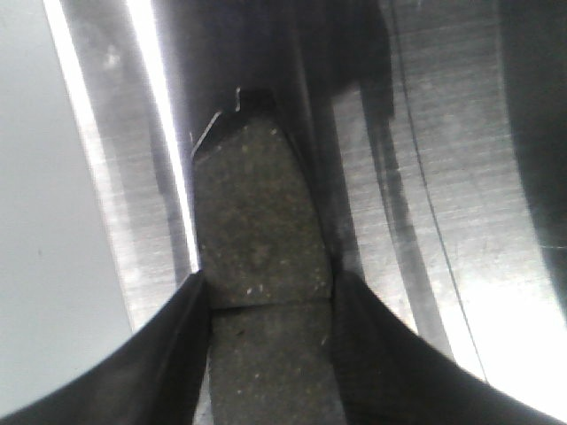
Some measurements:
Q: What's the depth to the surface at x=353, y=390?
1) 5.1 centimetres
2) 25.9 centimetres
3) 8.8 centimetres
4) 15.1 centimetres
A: 3) 8.8 centimetres
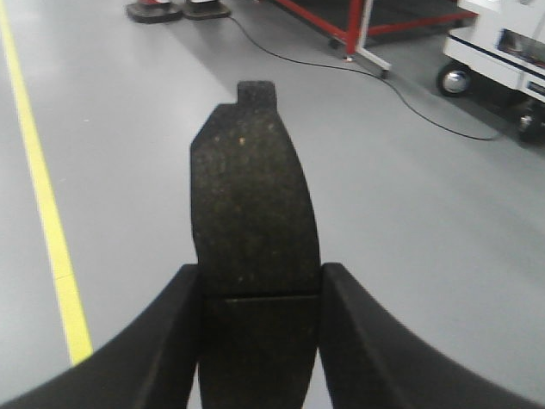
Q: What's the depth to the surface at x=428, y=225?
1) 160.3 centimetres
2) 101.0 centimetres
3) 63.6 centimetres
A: 1) 160.3 centimetres
